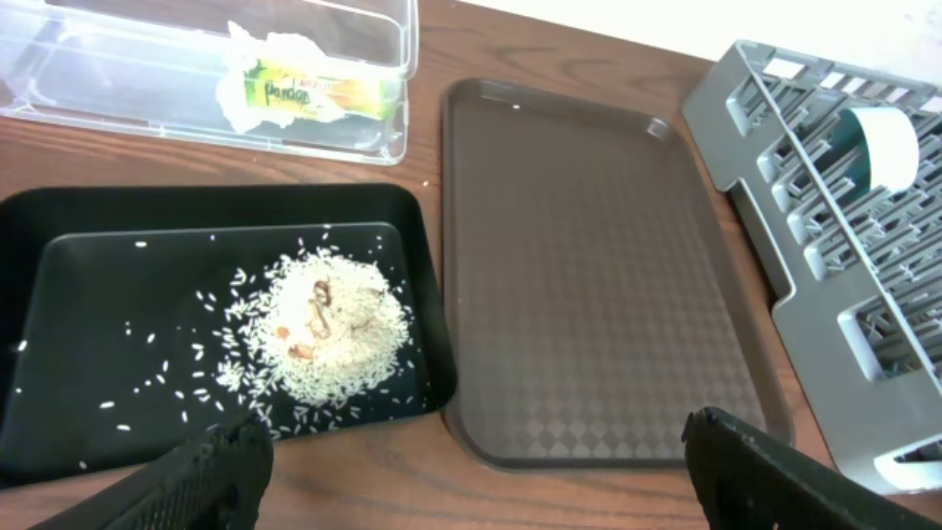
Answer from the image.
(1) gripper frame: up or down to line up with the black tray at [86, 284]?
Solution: Down.
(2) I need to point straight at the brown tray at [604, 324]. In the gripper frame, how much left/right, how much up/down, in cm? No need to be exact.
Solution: Right: 11 centimeters, down: 16 centimeters.
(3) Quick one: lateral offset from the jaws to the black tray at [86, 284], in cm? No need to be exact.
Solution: Left: 27 centimeters.
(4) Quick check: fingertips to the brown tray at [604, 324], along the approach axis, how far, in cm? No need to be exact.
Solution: 29 centimeters.
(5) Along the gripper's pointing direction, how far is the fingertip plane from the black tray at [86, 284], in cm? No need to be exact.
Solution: 22 centimeters.
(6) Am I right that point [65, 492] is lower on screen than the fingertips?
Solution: Yes.
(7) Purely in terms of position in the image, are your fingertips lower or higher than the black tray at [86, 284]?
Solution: Lower.
